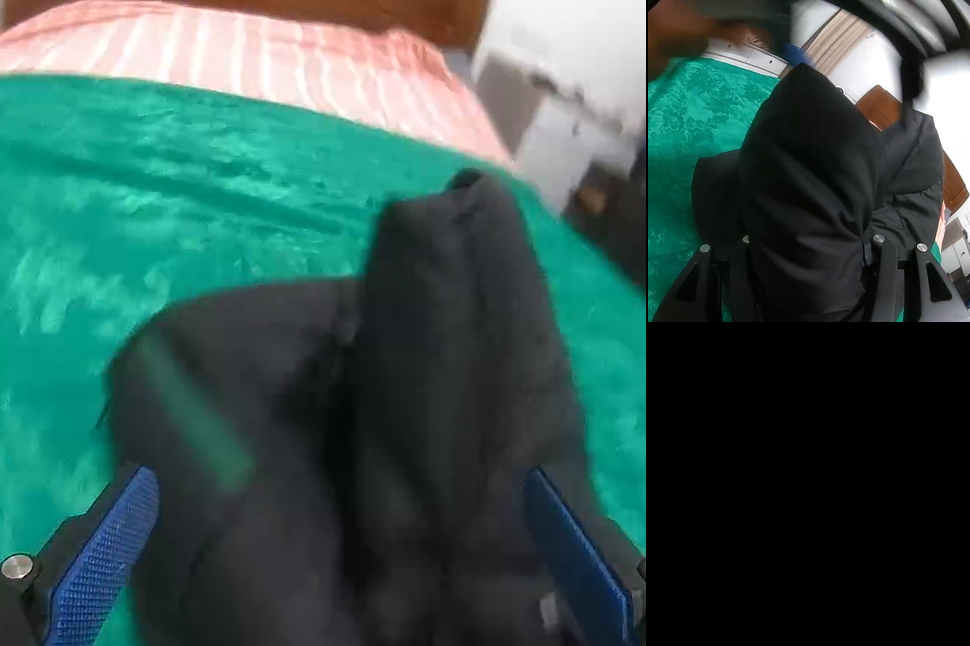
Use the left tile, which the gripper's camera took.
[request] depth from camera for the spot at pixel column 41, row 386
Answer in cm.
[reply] about 25.7 centimeters
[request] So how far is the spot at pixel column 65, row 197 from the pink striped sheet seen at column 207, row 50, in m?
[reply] about 0.990 meters
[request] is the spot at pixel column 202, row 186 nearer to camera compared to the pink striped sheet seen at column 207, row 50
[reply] yes
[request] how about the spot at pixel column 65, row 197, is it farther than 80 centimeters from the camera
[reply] no
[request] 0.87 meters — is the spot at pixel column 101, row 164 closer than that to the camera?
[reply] yes
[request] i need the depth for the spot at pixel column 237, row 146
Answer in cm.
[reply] about 69.5 centimeters
